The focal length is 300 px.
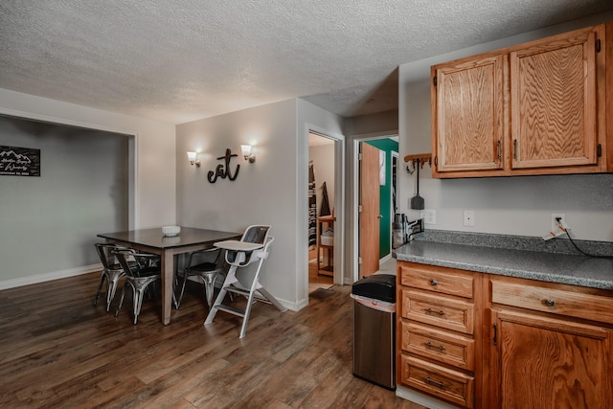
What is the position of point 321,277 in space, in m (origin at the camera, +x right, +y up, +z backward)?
(0.23, -1.14, -4.68)

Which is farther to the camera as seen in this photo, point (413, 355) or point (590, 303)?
point (413, 355)

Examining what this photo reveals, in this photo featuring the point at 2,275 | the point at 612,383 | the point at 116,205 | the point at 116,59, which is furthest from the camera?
the point at 116,205

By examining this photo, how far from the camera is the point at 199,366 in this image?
2.26 m

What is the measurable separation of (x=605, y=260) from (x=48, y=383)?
362cm

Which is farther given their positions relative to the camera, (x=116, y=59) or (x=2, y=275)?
(x=2, y=275)

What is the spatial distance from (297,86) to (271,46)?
0.81 meters

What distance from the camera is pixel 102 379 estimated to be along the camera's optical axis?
2.09 metres

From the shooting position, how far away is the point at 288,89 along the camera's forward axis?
10.1ft

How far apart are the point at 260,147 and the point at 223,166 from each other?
0.71 m

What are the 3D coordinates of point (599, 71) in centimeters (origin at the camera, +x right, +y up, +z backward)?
(153, 70, -156)

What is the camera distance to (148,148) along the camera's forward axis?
4.45 metres

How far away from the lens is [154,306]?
346 centimetres

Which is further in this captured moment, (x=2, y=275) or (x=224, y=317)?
(x=2, y=275)

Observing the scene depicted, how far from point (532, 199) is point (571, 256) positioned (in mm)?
401

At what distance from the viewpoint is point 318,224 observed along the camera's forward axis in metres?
4.95

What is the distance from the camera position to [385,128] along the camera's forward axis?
394 cm

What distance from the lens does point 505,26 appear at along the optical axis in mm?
1937

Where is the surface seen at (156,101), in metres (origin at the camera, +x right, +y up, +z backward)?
(-1.79, 1.23, -3.55)

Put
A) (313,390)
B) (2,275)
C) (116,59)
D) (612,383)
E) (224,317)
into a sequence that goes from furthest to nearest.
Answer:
(2,275)
(224,317)
(116,59)
(313,390)
(612,383)

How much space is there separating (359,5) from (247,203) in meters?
2.56

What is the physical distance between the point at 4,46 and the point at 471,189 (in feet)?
11.9

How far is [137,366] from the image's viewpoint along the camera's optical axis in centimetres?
225
